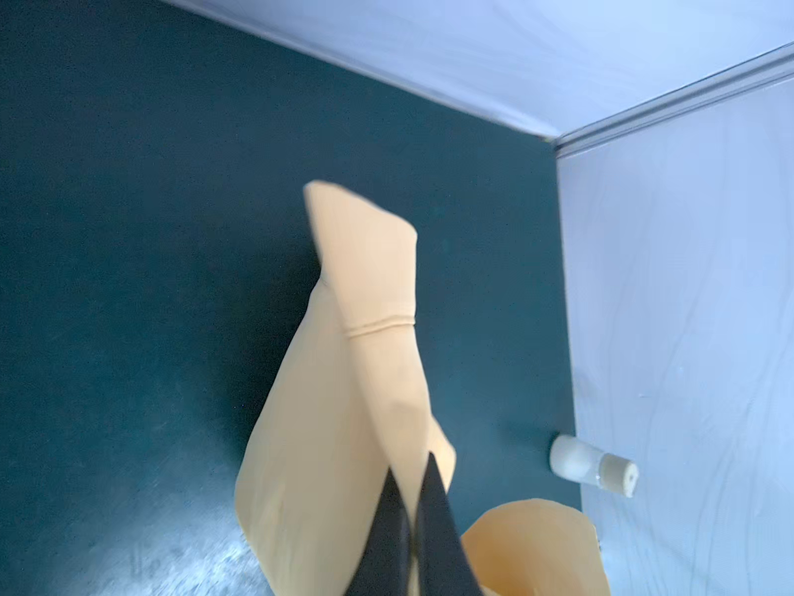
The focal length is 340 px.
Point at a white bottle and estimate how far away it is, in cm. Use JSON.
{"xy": [580, 462], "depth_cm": 51.8}
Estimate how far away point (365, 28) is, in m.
0.319
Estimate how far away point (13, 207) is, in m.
0.212
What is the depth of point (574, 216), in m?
0.612
